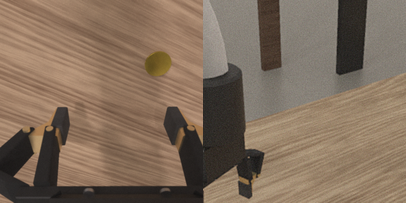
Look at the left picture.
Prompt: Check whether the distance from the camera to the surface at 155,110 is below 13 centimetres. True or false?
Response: false

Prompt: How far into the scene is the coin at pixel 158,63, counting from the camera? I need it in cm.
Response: approx. 16 centimetres

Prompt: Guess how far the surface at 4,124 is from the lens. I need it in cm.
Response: approx. 22 centimetres

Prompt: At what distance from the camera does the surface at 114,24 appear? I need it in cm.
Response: approx. 15 centimetres

